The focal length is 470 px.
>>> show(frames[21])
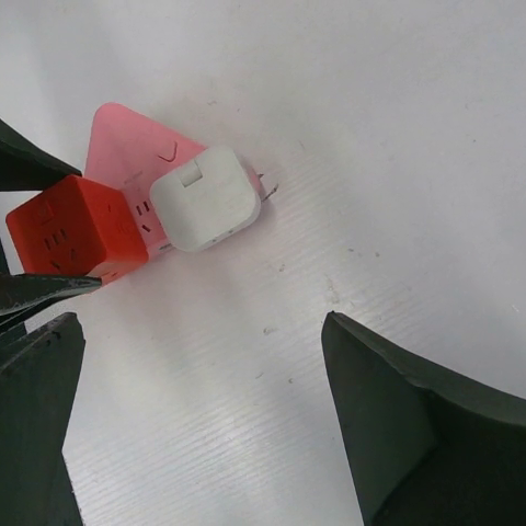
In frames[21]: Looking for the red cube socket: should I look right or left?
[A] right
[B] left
[B]
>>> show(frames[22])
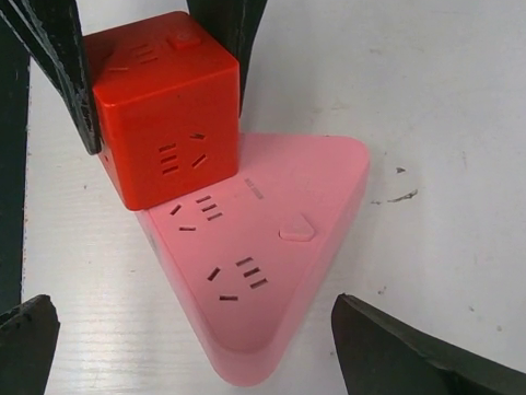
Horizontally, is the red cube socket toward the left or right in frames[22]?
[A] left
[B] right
[A]
